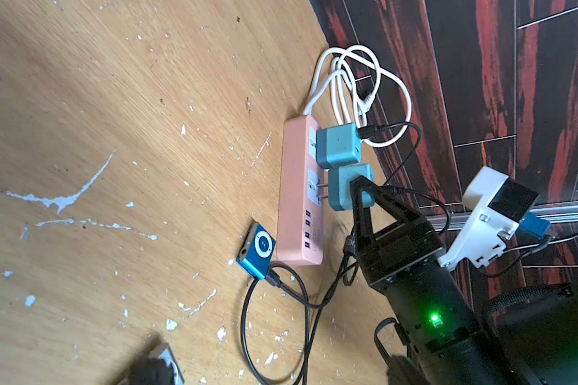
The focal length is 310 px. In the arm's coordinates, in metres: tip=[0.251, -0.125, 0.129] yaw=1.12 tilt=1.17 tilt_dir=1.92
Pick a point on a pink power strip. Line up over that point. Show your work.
Pink power strip: at (298, 205)
Spot straight below the gripper: (71, 338)
Offset right in the picture ≈ 0.184 m
Offset up in the picture ≈ 0.097 m
Picture right, in the arm's axes = (cos(yaw), sin(yaw)) = (cos(1.12), sin(1.12)) = (0.436, 0.900)
Picture up, in the arm's axes = (-sin(yaw), cos(yaw)) = (-0.900, 0.436)
Move = offset right · picture right + offset up · picture up = 0.184 · (0.436, 0.900) + 0.097 · (-0.900, 0.436) = (-0.007, 0.208) m
New position = tip + move = (0.251, -0.125) + (-0.007, 0.208) = (0.244, 0.083) m
Distance to move = √((-0.007)² + 0.208²) = 0.208 m
Lined up before the move (within 0.02 m)? 0.208 ≥ 0.02, so no
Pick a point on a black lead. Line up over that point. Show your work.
Black lead: at (275, 279)
Spot straight below the gripper: (71, 338)
Offset right in the picture ≈ 0.173 m
Offset up in the picture ≈ 0.028 m
Picture right, in the arm's axes = (cos(yaw), sin(yaw)) = (cos(1.12), sin(1.12)) = (0.436, 0.900)
Picture up, in the arm's axes = (-sin(yaw), cos(yaw)) = (-0.900, 0.436)
Move = offset right · picture right + offset up · picture up = 0.173 · (0.436, 0.900) + 0.028 · (-0.900, 0.436) = (0.050, 0.168) m
New position = tip + move = (0.251, -0.125) + (0.050, 0.168) = (0.301, 0.043) m
Distance to move = √(0.050² + 0.168²) = 0.175 m
Lined up before the move (within 0.02 m)? 0.175 ≥ 0.02, so no
